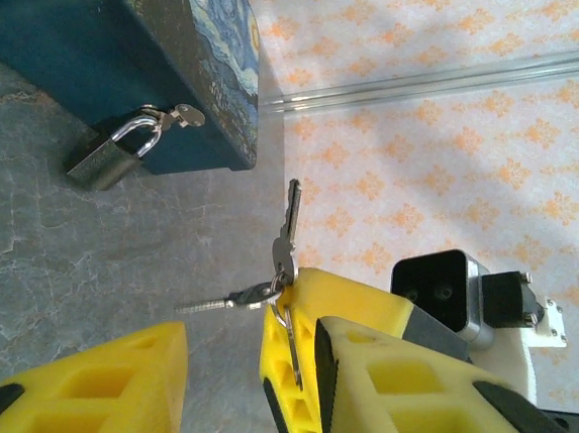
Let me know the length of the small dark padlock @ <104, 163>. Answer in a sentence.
It's 5.3 cm long.
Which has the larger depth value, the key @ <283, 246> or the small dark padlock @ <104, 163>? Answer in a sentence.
The small dark padlock is more distant.
